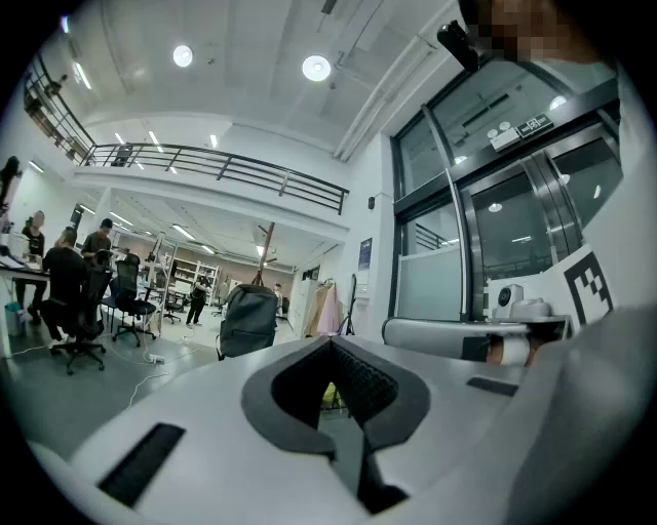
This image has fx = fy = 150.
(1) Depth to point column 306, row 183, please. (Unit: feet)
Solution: About 10.2 ft.
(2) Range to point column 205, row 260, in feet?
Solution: About 19.2 ft.
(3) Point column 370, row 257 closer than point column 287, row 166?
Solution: Yes.
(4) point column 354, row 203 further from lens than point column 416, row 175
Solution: Yes.
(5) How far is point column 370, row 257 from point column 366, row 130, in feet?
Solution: About 9.3 ft.
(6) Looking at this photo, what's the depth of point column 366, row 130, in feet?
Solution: About 8.8 ft.
